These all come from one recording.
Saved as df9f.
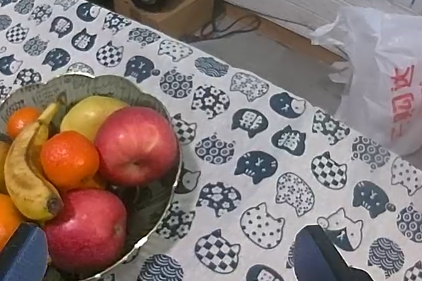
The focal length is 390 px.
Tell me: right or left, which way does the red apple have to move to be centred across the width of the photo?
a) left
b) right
b) right

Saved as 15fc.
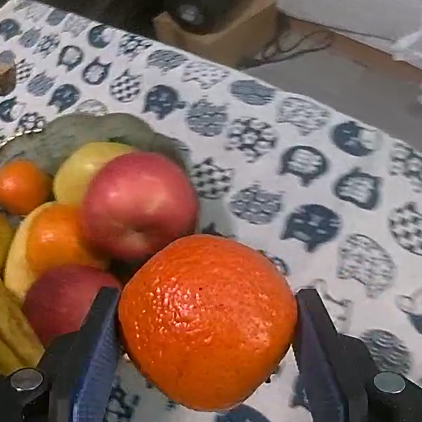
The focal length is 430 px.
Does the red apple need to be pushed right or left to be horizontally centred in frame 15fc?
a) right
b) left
a) right

